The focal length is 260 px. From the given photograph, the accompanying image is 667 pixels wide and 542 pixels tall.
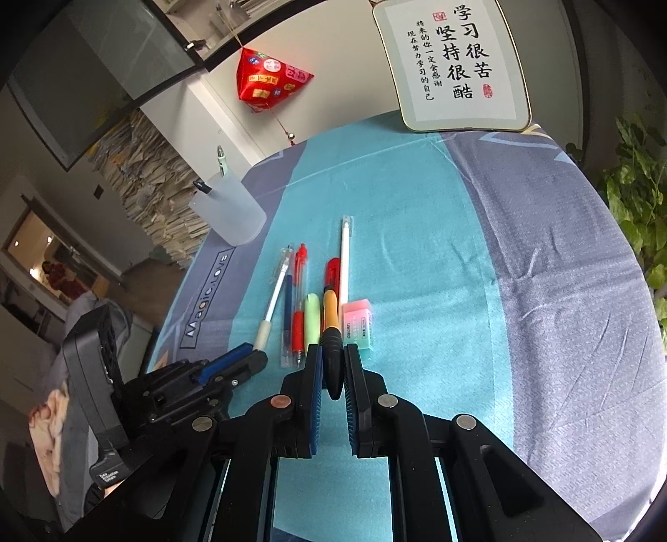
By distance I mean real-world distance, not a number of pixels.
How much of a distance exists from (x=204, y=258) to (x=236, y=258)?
9.5 cm

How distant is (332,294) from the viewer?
204 millimetres

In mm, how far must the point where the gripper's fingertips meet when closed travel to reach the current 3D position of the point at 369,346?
47

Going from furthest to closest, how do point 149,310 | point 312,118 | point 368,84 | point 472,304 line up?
point 149,310, point 312,118, point 368,84, point 472,304

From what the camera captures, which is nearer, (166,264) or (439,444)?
(439,444)

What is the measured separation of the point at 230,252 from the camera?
359mm

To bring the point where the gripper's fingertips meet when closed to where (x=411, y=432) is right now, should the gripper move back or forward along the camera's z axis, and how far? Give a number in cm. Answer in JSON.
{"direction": "back", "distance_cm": 6.7}

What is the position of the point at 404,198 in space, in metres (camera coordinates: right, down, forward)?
(0.077, -0.090, 0.250)

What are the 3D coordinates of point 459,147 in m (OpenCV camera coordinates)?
(0.159, -0.170, 0.257)

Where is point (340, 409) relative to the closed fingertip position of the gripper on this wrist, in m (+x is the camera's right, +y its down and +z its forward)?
(0.005, 0.049, 0.033)

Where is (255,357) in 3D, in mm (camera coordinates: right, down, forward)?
(-63, 60, 201)

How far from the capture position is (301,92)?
563 mm

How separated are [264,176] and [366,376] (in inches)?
18.65

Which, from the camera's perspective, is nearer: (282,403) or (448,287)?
(282,403)

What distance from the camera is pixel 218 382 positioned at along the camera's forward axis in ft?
0.551

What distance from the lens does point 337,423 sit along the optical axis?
15.7 cm

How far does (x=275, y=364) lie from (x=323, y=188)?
0.239 m

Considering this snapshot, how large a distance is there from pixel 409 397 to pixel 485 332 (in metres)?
0.065

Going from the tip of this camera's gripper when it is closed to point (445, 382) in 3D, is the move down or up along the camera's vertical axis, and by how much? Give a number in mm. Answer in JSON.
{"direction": "down", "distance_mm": 24}

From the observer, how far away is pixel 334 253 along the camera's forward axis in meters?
0.252

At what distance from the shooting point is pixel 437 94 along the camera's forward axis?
0.261 meters

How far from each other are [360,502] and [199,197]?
0.350m

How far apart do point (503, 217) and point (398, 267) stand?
0.107 m

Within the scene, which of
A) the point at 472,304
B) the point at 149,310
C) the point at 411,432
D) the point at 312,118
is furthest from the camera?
the point at 149,310

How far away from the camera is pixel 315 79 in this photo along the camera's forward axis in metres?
0.523

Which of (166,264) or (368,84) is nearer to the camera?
(368,84)

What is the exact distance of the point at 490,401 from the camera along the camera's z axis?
0.393 ft
